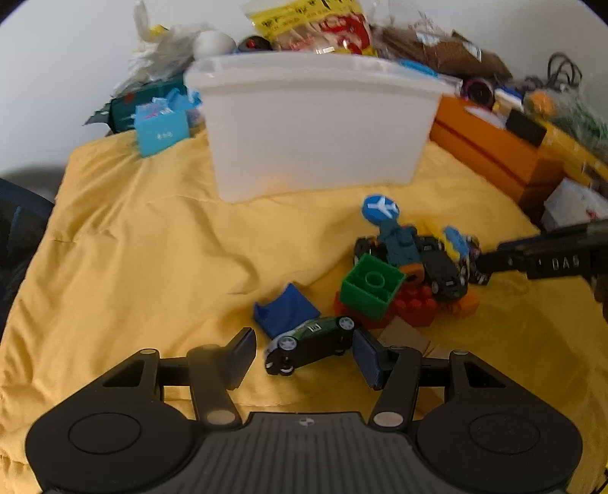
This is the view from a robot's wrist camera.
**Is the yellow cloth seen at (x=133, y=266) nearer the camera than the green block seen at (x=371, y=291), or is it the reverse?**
the green block

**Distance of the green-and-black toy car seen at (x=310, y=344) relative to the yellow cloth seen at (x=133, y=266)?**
6 inches

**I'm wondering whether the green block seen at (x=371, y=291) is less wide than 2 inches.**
yes

